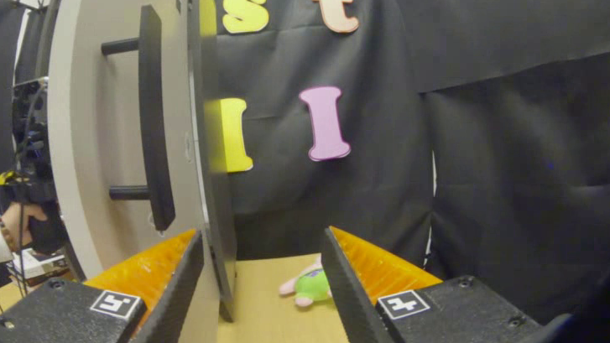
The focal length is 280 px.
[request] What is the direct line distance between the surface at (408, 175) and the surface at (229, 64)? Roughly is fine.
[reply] About 94 cm, straight-line.
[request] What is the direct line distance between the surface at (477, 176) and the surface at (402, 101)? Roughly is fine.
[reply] About 48 cm, straight-line.
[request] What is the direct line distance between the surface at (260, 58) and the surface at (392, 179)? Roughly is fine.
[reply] About 81 cm, straight-line.
